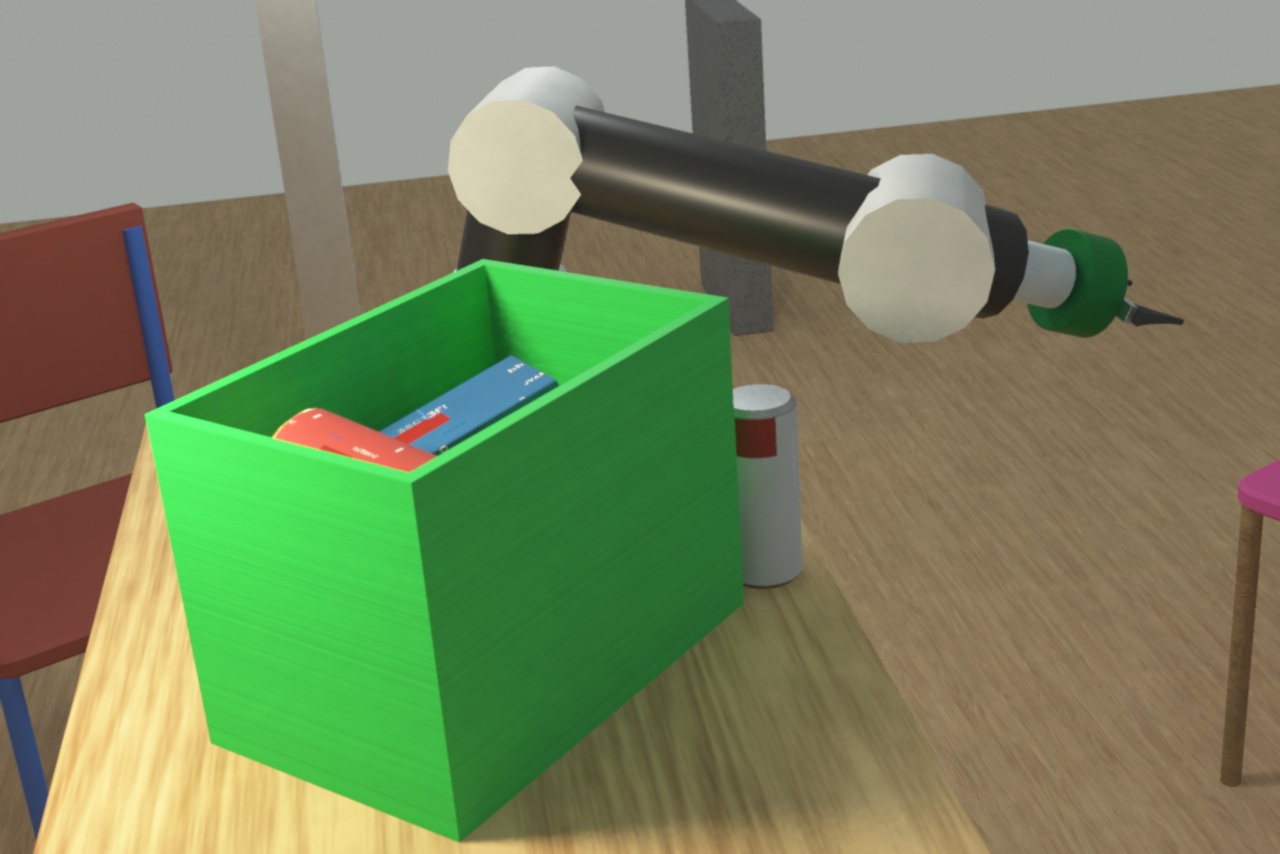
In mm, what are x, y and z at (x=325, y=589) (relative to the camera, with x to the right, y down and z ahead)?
(-170, 88, 934)

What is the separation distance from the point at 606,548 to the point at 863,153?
15.645ft

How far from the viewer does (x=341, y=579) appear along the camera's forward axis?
92.3 cm

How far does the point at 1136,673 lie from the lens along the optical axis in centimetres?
268.0

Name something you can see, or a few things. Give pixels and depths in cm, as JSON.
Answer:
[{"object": "can", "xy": [768, 485], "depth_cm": 115.2}]

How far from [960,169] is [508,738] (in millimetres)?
582

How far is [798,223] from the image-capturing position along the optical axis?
1.266 metres

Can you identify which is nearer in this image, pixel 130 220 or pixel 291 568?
pixel 291 568

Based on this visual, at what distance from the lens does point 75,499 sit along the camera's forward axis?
2.441 m

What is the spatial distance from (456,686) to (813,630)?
299 millimetres

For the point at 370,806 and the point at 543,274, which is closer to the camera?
the point at 370,806

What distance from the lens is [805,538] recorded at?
1.252 meters

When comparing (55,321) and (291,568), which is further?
(55,321)

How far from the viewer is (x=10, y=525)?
2376 mm

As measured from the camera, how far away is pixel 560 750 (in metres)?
1.016

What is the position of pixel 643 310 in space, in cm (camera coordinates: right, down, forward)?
(0.2, -7.5, 111.5)

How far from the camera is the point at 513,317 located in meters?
1.183

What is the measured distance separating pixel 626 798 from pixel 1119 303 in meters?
0.583
